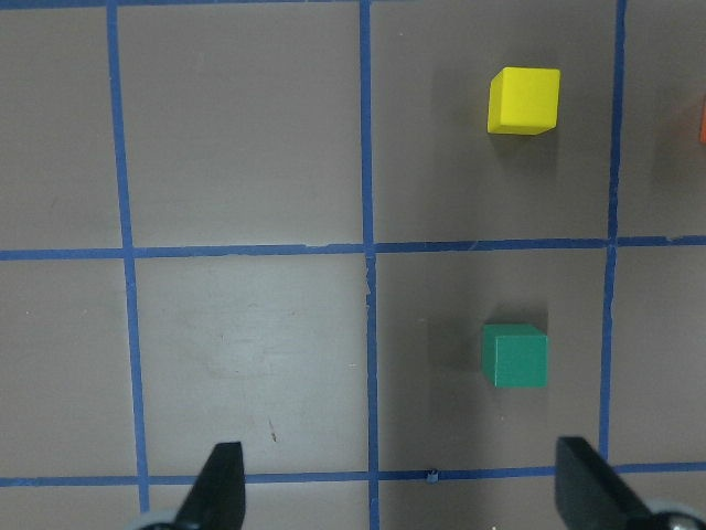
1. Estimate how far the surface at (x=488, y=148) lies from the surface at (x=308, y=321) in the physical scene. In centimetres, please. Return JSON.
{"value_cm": 24.5}
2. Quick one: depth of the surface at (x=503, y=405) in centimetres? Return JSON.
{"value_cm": 52.5}
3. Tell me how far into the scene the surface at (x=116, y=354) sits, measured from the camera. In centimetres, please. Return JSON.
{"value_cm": 51.6}
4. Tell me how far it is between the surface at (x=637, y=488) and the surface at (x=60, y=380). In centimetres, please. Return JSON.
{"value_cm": 60.8}
